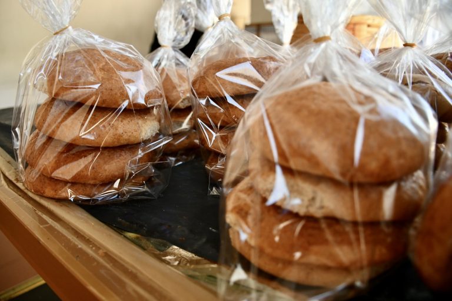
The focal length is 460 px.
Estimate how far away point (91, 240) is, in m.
0.460
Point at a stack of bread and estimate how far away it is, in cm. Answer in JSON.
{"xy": [326, 186], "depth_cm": 34.2}
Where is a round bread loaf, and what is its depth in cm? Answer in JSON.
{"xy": [339, 135], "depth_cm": 32.9}
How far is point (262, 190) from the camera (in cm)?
37.0
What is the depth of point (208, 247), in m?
0.448
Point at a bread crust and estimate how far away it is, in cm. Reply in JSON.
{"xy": [312, 234], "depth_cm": 34.6}
